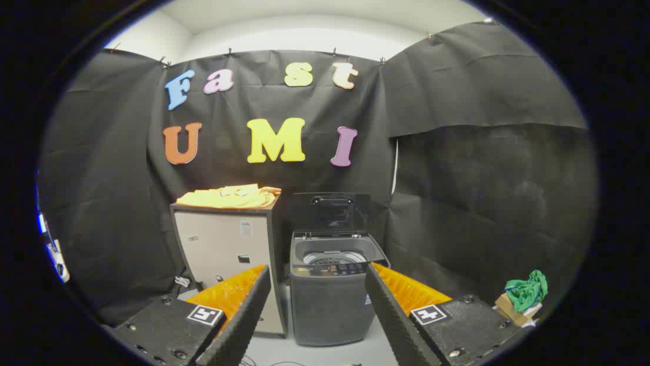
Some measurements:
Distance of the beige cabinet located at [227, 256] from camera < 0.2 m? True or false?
False.
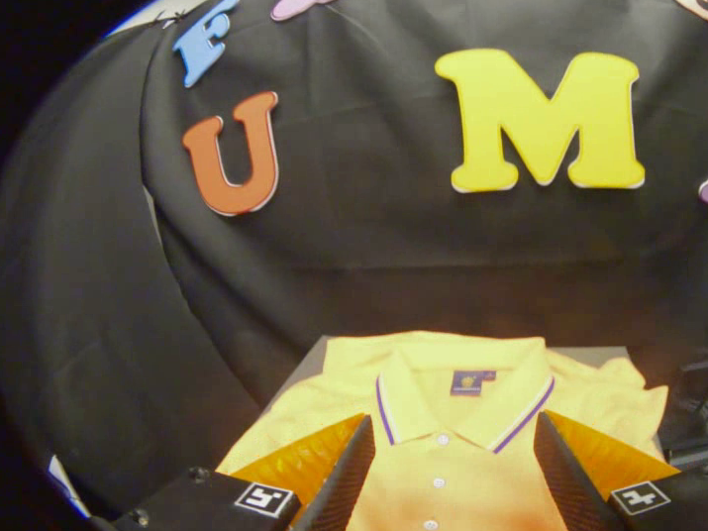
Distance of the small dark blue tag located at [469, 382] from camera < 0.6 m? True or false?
True.
